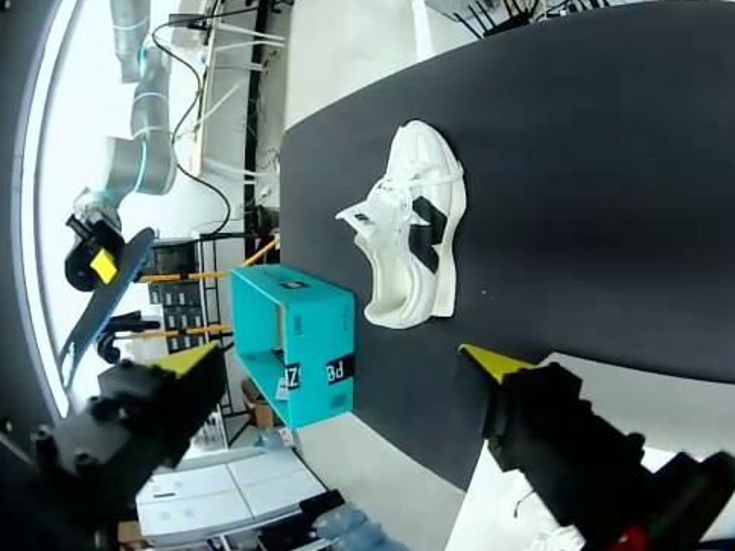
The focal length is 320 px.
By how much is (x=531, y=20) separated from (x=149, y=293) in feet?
10.816

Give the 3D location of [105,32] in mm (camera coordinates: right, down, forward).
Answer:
(-2704, -2467, 1728)

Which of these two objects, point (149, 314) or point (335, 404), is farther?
point (149, 314)

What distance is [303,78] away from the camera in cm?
220.2

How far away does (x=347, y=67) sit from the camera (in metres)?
1.739

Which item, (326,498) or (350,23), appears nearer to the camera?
(350,23)

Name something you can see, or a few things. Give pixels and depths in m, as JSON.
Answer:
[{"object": "shoe", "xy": [408, 222], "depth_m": 0.397}, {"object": "teal shoebox", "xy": [300, 338], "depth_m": 0.582}]

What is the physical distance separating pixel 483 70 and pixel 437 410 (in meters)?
0.519

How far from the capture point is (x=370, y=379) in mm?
638

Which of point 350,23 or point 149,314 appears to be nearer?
point 350,23

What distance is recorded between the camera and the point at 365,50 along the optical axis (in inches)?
62.10

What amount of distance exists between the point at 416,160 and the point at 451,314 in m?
0.220

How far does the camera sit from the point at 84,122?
1930 mm

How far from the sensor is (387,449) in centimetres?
191.4

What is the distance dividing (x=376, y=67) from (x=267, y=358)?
1584mm

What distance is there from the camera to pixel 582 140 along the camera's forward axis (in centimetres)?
27.2

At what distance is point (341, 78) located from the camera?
1808mm

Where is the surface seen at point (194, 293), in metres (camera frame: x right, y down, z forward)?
(-1.574, 0.195, 2.631)
